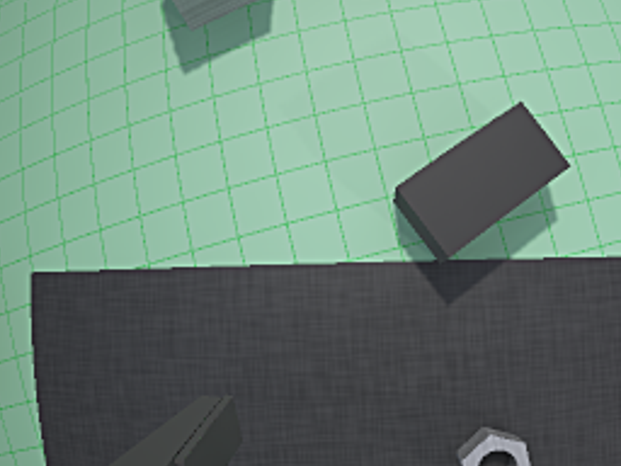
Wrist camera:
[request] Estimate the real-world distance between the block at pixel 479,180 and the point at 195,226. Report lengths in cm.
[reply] 11.5 centimeters
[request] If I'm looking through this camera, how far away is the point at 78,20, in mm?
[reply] 237 millimeters
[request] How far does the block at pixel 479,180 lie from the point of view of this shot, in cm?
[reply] 17.4 centimeters
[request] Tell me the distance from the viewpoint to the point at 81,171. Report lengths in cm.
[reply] 22.4 centimeters
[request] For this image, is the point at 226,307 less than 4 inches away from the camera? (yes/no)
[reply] no
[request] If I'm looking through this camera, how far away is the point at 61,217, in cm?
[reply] 22.3 centimeters
